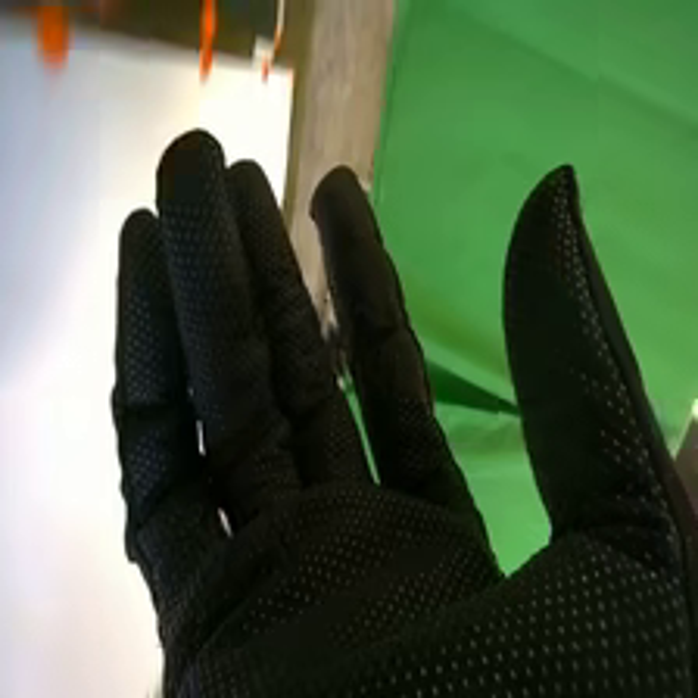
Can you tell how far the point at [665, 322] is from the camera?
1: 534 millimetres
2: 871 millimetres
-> 2
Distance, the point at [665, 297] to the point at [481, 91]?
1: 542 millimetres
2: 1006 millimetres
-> 1
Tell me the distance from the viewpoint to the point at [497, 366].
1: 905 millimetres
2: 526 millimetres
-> 1
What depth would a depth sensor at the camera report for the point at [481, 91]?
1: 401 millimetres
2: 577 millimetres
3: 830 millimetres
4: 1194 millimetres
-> 3
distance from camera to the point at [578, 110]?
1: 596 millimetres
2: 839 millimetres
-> 2
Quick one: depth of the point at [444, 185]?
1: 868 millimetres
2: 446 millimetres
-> 1
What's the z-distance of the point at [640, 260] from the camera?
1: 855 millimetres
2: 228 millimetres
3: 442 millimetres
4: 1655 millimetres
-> 1
